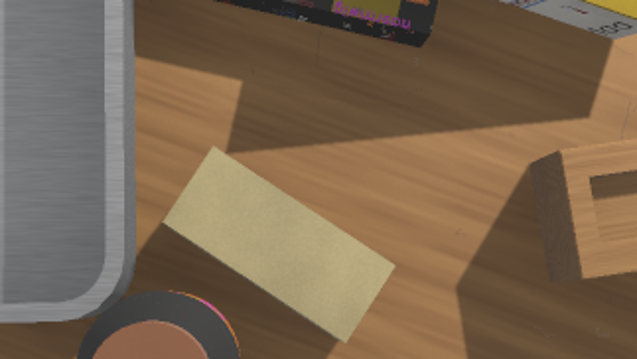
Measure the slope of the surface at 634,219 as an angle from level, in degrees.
0

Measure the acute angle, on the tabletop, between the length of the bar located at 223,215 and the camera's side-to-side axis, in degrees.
33

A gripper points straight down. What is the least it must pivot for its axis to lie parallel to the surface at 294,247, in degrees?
90

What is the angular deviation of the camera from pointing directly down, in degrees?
8

